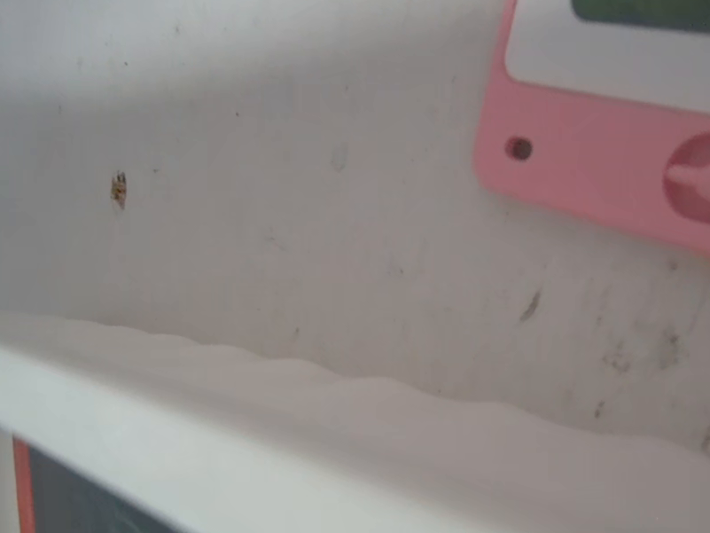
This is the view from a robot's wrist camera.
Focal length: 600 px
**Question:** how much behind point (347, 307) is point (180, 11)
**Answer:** around 3.9cm

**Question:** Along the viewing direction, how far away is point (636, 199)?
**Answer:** around 8.9cm

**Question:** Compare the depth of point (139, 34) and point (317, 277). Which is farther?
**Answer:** point (139, 34)

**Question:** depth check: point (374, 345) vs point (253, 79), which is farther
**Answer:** point (253, 79)

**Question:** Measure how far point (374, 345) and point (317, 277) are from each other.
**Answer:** around 2.1cm

